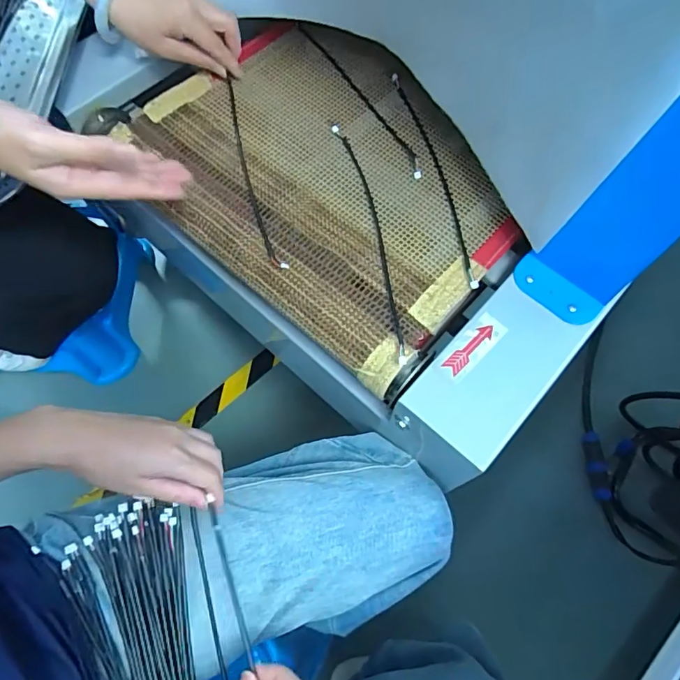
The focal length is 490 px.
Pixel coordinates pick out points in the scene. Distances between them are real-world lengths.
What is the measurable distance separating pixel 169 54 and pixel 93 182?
22.3cm

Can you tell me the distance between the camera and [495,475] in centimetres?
89.0

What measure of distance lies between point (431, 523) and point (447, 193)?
12.59 inches

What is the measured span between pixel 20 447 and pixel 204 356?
2.388 ft

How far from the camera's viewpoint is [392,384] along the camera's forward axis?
0.43m

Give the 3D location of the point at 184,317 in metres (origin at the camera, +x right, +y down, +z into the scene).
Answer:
(-0.336, -0.049, 1.064)

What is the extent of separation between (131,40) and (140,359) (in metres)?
0.69

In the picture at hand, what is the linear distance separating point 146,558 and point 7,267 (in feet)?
1.30

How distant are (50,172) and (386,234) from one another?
283 mm

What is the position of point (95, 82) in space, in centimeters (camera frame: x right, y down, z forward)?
(-27.3, -28.7, 54.8)

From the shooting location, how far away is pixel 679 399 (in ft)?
2.76

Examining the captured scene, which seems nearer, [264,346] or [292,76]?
[292,76]

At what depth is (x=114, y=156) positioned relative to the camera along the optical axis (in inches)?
14.90

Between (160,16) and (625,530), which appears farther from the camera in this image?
(625,530)

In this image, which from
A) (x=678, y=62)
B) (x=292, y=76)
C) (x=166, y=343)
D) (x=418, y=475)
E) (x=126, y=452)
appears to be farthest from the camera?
(x=166, y=343)

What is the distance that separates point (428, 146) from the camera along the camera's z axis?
52.1 centimetres

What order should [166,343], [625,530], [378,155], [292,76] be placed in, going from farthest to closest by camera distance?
[166,343]
[625,530]
[292,76]
[378,155]

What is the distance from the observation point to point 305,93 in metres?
0.55

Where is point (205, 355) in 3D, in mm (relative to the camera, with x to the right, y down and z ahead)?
(-289, 32, 1057)

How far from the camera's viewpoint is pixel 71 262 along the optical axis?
0.58 metres

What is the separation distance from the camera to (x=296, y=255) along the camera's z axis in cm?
45.9

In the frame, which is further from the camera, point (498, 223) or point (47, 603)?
point (498, 223)

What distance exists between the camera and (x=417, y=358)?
0.42 metres
